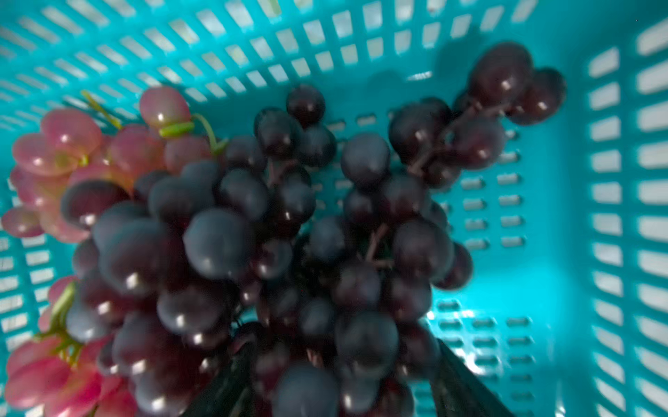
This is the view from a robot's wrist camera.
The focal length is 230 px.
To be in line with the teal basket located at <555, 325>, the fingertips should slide 10.3 cm to the right.
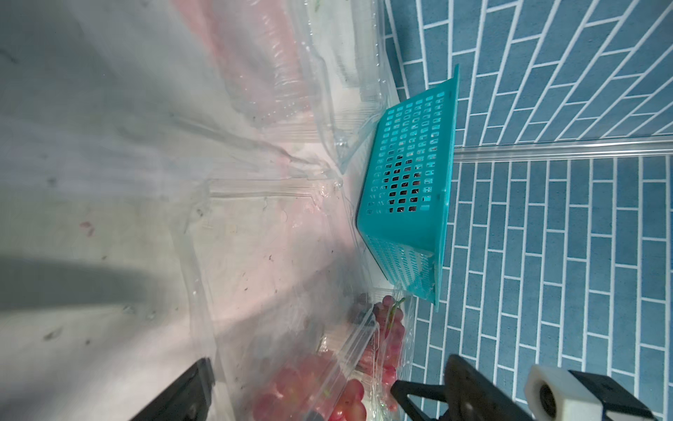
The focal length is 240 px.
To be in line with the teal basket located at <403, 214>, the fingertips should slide 8.3 cm to the right.
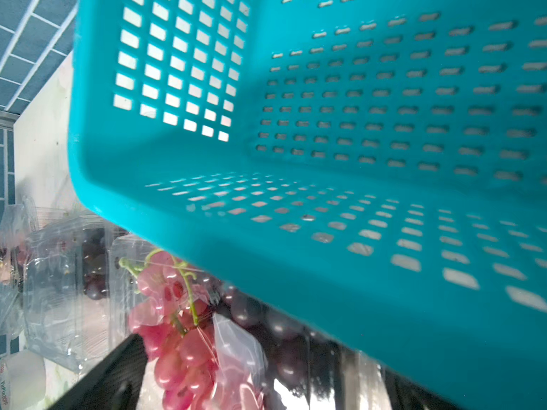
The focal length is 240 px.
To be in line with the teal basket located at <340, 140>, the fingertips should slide 5.4 cm to the right.
